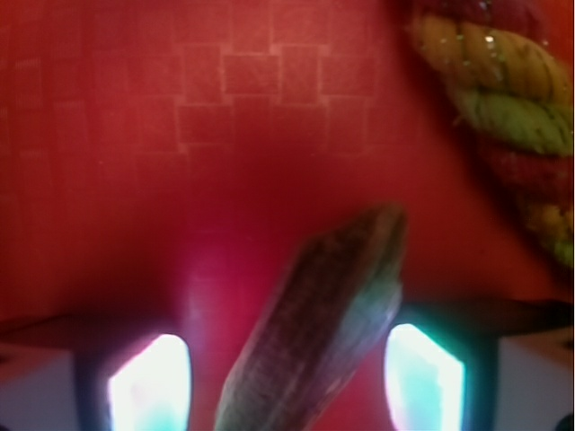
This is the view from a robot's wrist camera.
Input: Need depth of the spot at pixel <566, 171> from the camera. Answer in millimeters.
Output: About 40 millimeters from the camera.
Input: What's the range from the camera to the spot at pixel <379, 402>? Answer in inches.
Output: It's 2.4 inches away.
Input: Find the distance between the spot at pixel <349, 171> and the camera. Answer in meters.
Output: Roughly 0.050 meters.
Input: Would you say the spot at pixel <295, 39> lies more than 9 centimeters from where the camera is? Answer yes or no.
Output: No
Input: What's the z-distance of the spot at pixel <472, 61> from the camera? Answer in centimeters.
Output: The spot at pixel <472, 61> sits about 3.8 centimeters away.
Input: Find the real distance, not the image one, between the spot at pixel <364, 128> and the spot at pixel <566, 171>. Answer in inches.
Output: approx 1.2 inches
